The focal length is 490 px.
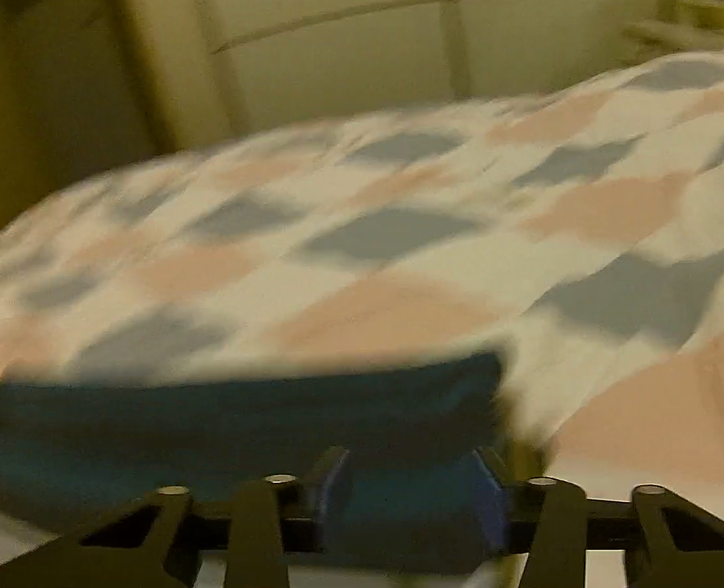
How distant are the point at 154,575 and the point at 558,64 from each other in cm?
190.3

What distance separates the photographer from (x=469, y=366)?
0.283 meters

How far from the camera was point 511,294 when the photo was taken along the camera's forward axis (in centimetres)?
38.7

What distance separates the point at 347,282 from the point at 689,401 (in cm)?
30.6

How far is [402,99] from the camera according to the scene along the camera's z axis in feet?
5.722

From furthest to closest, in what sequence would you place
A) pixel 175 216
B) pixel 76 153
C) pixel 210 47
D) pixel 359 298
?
pixel 76 153, pixel 210 47, pixel 175 216, pixel 359 298

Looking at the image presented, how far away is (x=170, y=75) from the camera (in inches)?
70.11

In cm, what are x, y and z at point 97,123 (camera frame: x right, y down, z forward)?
(-177.8, -117.6, 281.8)

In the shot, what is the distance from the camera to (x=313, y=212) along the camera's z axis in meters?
0.615

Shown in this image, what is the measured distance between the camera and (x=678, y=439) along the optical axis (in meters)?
0.227

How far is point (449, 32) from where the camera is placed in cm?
157.9

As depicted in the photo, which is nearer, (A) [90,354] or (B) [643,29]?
(A) [90,354]

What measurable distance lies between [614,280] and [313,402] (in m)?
0.257

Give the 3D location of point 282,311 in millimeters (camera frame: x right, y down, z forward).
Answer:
(-72, 15, 444)

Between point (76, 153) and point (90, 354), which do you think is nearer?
point (90, 354)

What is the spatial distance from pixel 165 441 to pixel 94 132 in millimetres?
3278

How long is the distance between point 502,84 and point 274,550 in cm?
186.0

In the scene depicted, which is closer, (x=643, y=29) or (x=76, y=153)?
(x=643, y=29)

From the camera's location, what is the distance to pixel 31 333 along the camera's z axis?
538 millimetres

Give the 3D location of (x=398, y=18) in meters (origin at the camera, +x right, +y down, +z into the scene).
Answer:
(0.110, -0.997, 1.574)

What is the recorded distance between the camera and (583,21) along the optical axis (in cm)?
145.7

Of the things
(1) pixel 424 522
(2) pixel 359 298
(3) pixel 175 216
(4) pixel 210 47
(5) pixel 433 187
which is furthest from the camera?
(4) pixel 210 47

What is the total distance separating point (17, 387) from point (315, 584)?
13.78 inches
